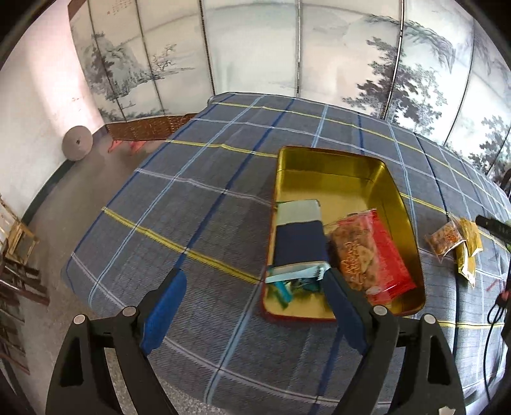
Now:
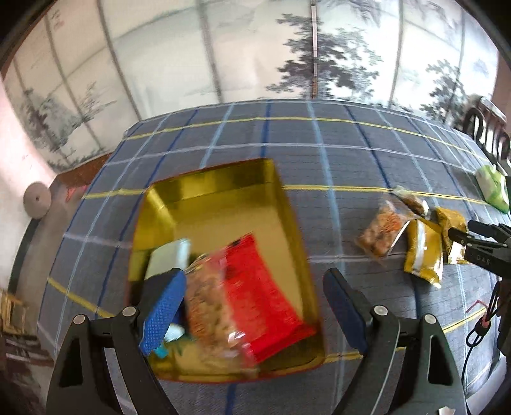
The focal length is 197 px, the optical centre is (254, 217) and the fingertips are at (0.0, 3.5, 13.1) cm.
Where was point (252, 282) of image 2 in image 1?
[381, 244]
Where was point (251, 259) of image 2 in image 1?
[379, 228]
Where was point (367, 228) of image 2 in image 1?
[436, 232]
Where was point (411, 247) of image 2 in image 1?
[460, 257]
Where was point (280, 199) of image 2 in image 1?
[387, 194]
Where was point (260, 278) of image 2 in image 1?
[387, 242]
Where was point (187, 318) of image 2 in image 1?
[341, 259]
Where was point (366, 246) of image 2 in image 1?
[432, 244]
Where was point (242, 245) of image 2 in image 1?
[372, 216]
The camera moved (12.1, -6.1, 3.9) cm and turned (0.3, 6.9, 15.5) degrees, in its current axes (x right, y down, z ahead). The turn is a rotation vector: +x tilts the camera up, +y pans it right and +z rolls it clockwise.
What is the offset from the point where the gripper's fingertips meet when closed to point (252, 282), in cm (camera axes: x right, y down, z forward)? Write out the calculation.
Same point in image 1: (381, 244)
Lens distortion: too large to triangulate
Depth by eye ≈ 15.7 cm
Right of the camera ≈ -0.2 cm
Down from the camera ≈ 5.4 cm
From the fingertips = (right, down, depth) - fingertips = (-0.2, 5.4, 15.7) - (0.0, 3.5, 13.1) = (-0.2, 1.9, 2.6) cm
Would closing now pinch that exact spot? no
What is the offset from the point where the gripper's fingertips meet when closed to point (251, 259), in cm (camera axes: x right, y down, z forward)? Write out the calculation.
Same point in image 1: (379, 228)
Lens distortion: too large to triangulate
Depth by eye ≈ 17.2 cm
Right of the camera = (x - centre x) × depth / focal length = (251 - 254) × 17.2 / 197 = -0.3 cm
Down from the camera = (y - centre y) × depth / focal length = (259 - 217) × 17.2 / 197 = 3.7 cm
From the fingertips = (right, down, depth) - fingertips = (-0.3, 3.7, 17.2) - (0.0, 3.5, 13.1) = (-0.3, 0.2, 4.1) cm
Would closing now pinch that exact spot? no
